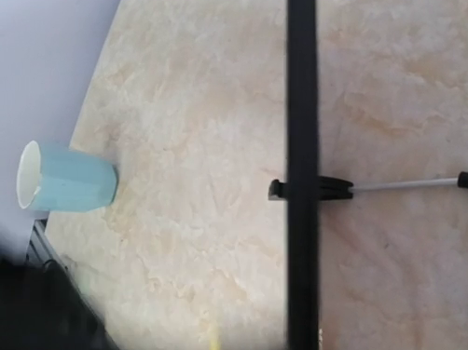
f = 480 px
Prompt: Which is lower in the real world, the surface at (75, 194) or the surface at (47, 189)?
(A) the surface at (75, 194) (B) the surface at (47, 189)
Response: (A)

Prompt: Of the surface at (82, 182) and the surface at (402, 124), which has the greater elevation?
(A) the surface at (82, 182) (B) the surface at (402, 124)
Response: (A)

